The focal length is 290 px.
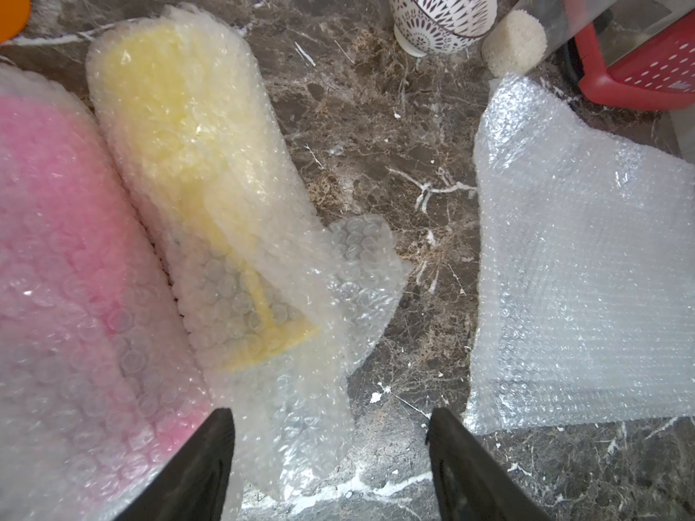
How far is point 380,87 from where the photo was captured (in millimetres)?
297

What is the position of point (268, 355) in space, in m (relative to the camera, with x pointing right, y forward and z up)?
(-0.040, 0.144, -0.045)

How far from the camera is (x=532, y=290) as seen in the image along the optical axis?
12.66 inches

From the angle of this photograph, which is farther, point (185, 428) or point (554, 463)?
point (554, 463)

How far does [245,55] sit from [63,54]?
0.487 ft

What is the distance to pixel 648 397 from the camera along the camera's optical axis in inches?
14.47

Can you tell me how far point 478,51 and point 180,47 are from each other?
0.36 meters

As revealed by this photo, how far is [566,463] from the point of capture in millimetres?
311

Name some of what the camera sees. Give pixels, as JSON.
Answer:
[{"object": "wrapped yellow wine glass", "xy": [197, 148]}, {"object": "pink wine glass", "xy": [30, 270]}]

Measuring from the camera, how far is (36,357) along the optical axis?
0.347 ft

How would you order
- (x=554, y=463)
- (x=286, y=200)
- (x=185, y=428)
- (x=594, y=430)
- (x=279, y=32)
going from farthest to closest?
1. (x=594, y=430)
2. (x=554, y=463)
3. (x=279, y=32)
4. (x=286, y=200)
5. (x=185, y=428)

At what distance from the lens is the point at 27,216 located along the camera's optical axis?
4.33 inches

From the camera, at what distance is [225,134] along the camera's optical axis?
0.481 feet

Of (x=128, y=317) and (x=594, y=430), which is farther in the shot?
(x=594, y=430)

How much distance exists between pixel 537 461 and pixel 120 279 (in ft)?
1.24

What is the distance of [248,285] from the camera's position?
0.14 meters

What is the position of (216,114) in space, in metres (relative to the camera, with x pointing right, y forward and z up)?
(-0.067, 0.145, 0.070)

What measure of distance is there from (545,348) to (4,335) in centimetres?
40.1
